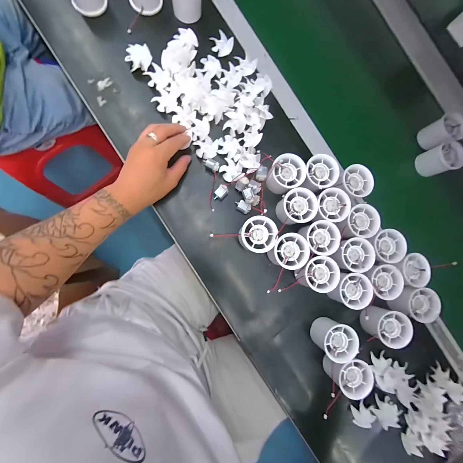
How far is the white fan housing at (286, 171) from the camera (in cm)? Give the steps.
Edge pixels: (283, 154), (283, 194)
Physical size ≈ 6.9 cm
Size in pixels = 194 - 154 = 40 px
Focal length ≈ 220 px
Depth = focal length · physical size / size in pixels = 220 · 6.9 / 40 = 38.0 cm
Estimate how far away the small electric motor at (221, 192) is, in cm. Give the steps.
Edge pixels: (221, 184), (221, 200)
Physical size ≈ 2.8 cm
Size in pixels = 200 - 184 = 16 px
Depth = focal length · physical size / size in pixels = 220 · 2.8 / 16 = 38.5 cm
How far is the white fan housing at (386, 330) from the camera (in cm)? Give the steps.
Edge pixels: (364, 309), (411, 341)
Physical size ≈ 9.7 cm
Size in pixels = √((411 - 364)² + (341 - 309)²) = 57 px
Depth = focal length · physical size / size in pixels = 220 · 9.7 / 57 = 37.4 cm
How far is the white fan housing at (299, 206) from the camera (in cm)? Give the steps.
Edge pixels: (275, 206), (318, 206)
Physical size ≈ 7.3 cm
Size in pixels = 318 - 275 = 43 px
Depth = focal length · physical size / size in pixels = 220 · 7.3 / 43 = 37.3 cm
